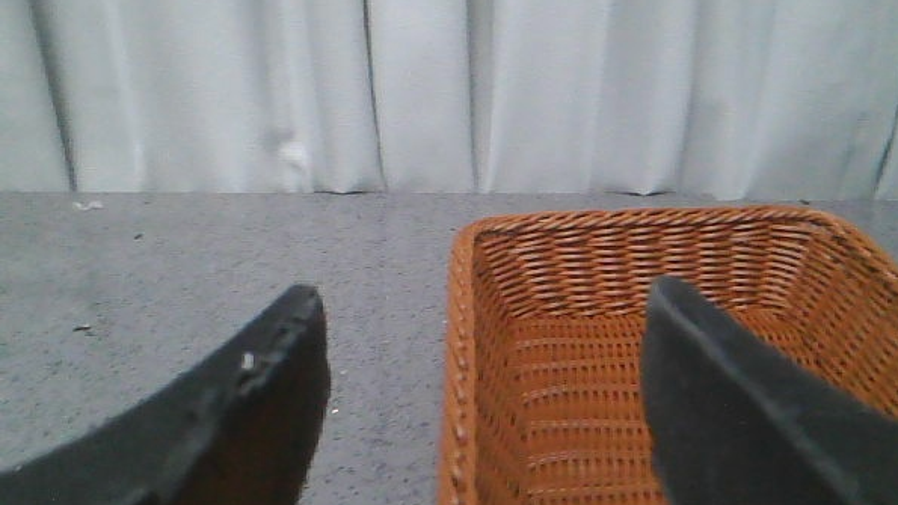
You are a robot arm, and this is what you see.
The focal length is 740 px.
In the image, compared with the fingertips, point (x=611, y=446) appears lower.
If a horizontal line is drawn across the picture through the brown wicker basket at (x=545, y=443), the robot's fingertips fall above it.
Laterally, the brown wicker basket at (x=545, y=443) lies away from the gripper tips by 33 mm to the right.
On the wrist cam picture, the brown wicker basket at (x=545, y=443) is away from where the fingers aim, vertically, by 190 mm down.
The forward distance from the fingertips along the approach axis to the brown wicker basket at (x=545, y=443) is 198 mm.
